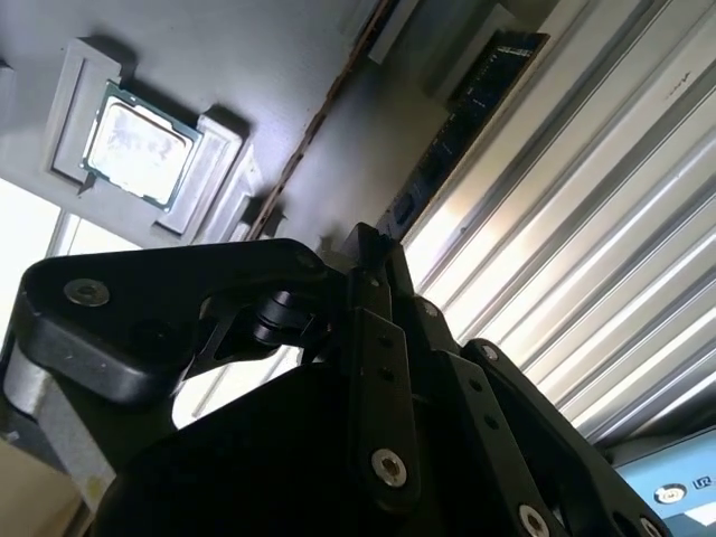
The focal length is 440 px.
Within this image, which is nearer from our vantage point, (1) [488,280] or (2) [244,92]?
(2) [244,92]

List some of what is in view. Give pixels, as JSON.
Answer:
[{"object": "ram", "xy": [476, 106]}]

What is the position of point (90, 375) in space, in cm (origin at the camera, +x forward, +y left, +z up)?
(6.7, 4.1, -1.6)

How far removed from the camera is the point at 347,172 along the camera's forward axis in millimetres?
182

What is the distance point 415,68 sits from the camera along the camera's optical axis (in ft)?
0.539

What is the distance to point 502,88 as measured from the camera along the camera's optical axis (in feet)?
0.393

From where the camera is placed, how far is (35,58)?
0.160 meters

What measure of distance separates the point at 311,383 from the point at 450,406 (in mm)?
27

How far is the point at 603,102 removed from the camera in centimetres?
17.8

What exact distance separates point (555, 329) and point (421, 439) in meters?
0.181

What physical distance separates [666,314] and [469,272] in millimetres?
111

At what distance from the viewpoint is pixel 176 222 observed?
18.4 centimetres

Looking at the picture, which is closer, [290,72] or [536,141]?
[290,72]

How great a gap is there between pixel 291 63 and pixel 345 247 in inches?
2.82

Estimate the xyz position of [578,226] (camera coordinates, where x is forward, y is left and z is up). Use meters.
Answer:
(0.205, -0.103, 0.019)

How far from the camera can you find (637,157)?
0.189 meters

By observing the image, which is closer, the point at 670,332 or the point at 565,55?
the point at 565,55

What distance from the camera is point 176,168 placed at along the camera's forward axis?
0.170 metres
